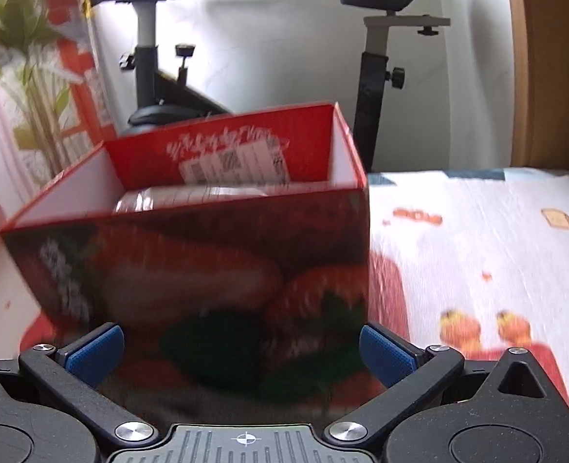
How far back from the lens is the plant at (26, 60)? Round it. 21 inches
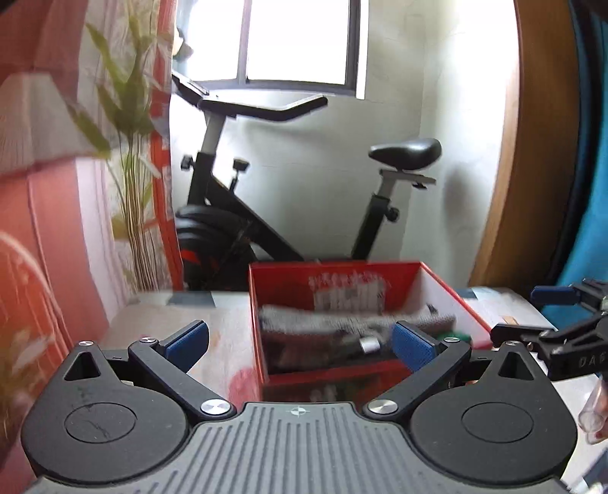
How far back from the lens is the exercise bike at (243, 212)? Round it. 35 inches
